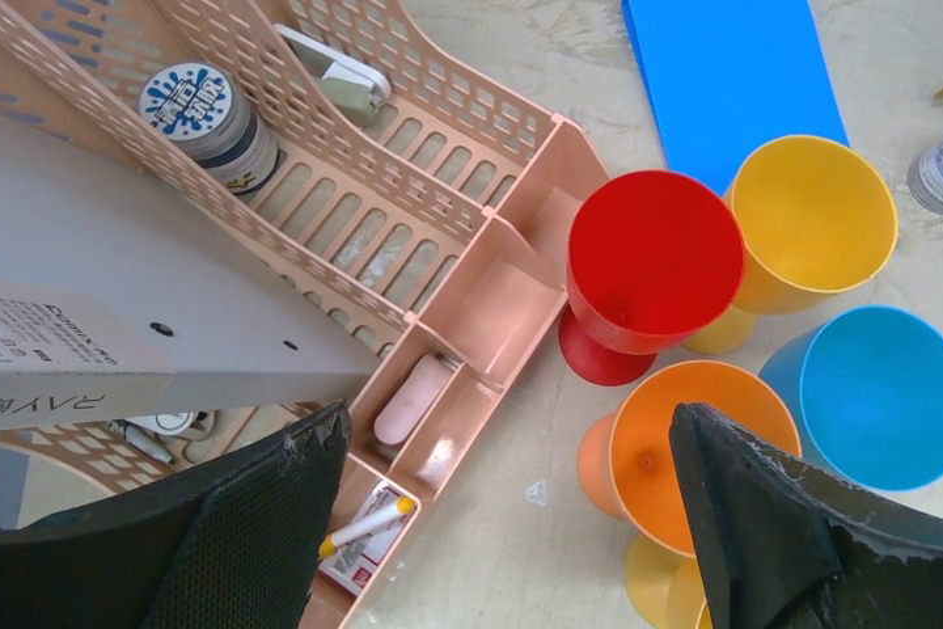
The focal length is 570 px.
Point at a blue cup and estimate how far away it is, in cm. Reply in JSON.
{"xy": [869, 379], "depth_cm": 30.3}
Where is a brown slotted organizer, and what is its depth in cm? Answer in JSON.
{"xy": [406, 219], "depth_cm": 42.9}
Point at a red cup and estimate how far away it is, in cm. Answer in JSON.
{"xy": [656, 243], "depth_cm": 30.7}
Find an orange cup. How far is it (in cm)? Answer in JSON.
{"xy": [642, 446], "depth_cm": 33.9}
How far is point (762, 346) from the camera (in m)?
0.425
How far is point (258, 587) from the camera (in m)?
0.100
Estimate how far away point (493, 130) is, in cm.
42.2
